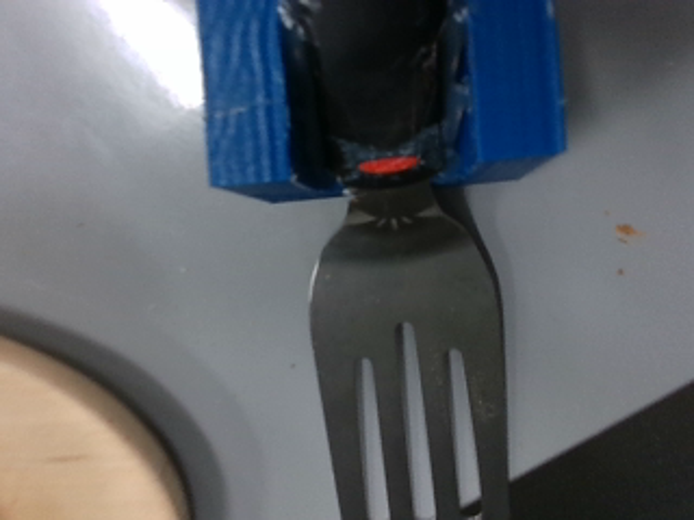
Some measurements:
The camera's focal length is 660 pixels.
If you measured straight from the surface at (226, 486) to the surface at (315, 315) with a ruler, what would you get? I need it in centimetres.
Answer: around 5.4 cm
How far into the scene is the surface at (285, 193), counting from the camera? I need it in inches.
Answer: around 4.5 in
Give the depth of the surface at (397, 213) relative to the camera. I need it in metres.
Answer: around 0.137 m
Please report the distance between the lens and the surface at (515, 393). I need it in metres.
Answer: around 0.157 m
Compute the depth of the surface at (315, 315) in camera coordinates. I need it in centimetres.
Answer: around 14.8 cm
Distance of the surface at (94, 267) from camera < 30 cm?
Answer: yes
